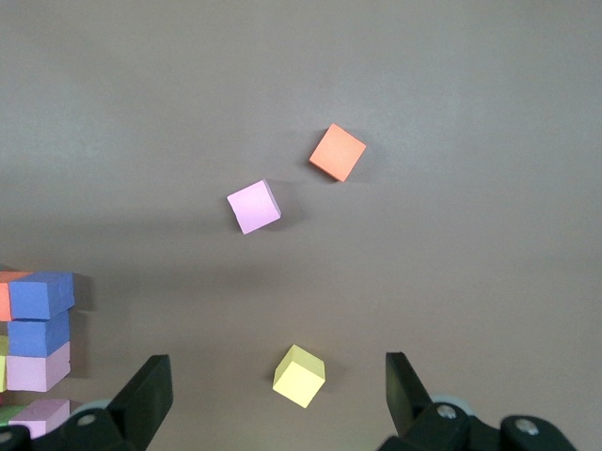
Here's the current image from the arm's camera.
### Moving from the pink block @ x=28, y=373 to the orange block @ x=340, y=150, does the horizontal pixel coordinate increase?
yes

### If the arm picks up the pink block @ x=28, y=373 and sets it down on the yellow block @ x=299, y=376, is its sideways motion in the image leftward?
no

